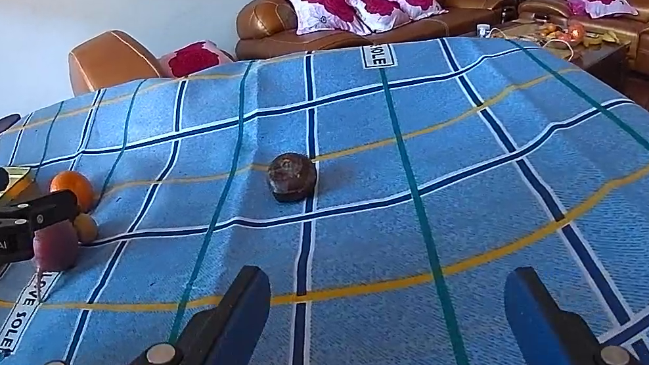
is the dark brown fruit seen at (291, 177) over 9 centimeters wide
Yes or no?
no
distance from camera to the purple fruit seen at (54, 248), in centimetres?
22.9 centimeters
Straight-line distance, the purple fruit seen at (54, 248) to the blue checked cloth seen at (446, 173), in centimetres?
31.2 centimeters
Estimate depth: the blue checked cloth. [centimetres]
29.4 centimeters
